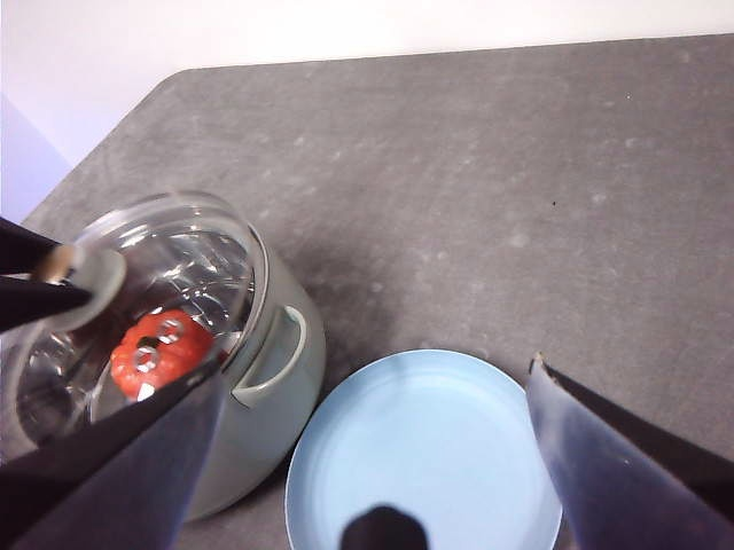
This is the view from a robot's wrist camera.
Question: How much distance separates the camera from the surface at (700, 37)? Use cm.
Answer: 59.9

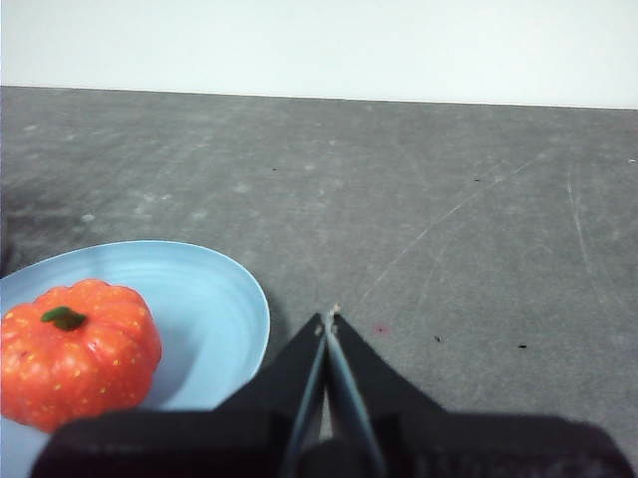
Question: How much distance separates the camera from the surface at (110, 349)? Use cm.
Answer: 21.5

